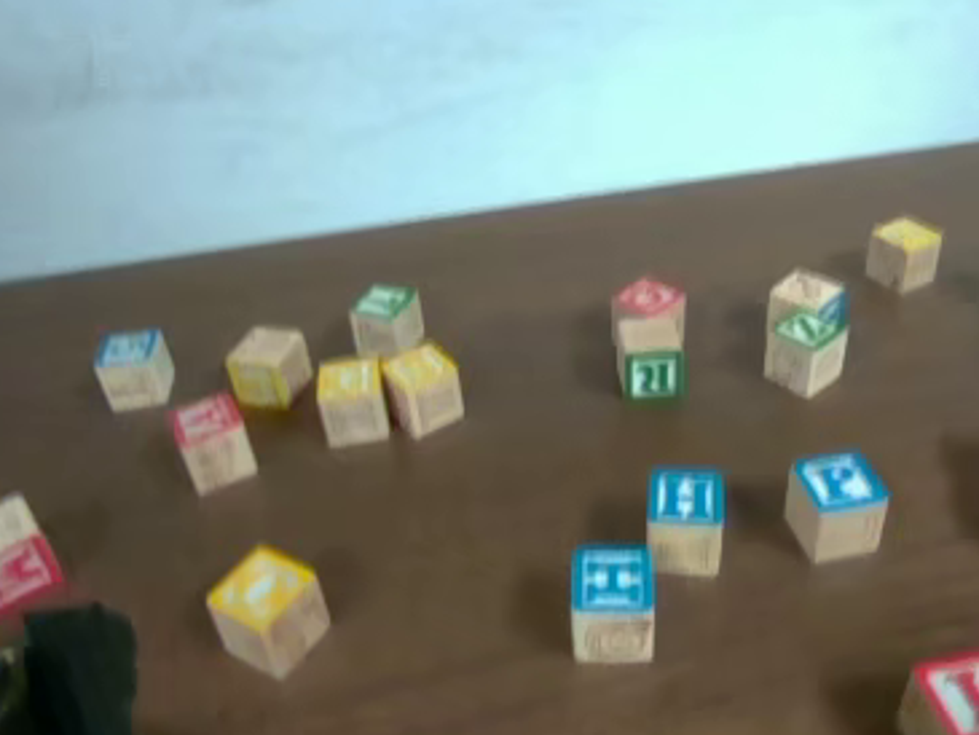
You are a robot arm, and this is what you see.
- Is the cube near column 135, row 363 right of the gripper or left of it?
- left
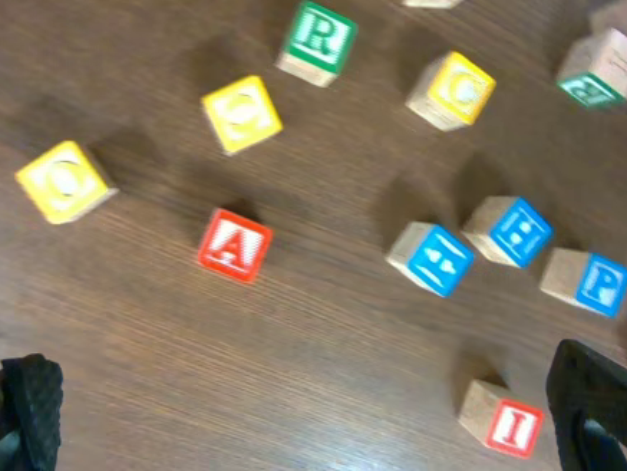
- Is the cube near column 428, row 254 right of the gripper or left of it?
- right
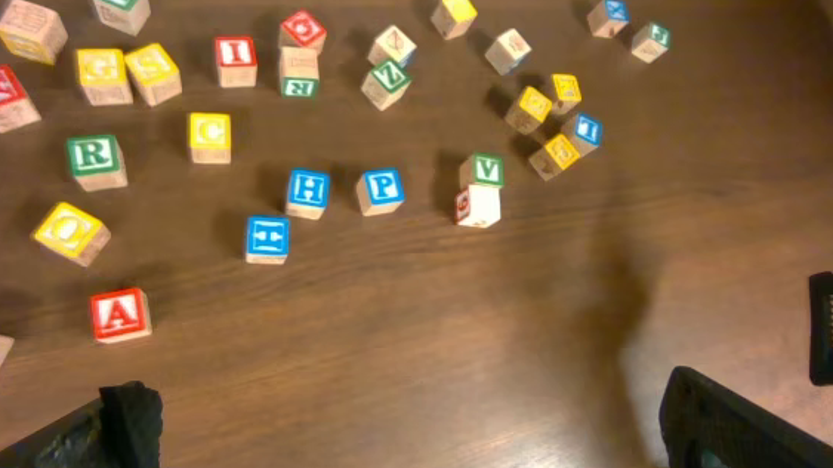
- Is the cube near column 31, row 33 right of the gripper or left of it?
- left
